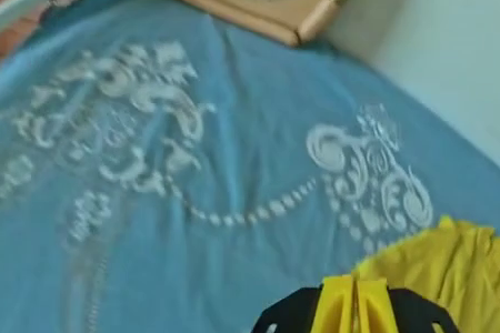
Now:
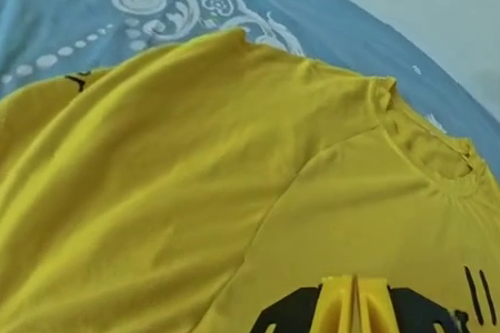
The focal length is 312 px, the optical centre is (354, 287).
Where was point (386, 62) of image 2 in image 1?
[483, 199]
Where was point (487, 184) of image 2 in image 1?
out of view
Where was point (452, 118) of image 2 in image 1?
out of view
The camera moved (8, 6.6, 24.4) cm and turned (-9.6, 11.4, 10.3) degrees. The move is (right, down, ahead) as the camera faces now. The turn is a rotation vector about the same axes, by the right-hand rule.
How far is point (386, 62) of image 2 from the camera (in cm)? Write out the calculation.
In image 1: (483, 199)
Lens distortion: too large to triangulate
Depth by eye ≈ 57.5 cm
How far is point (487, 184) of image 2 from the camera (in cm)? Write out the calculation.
In image 1: out of view, so can't triangulate
Depth by eye ≈ 66.3 cm
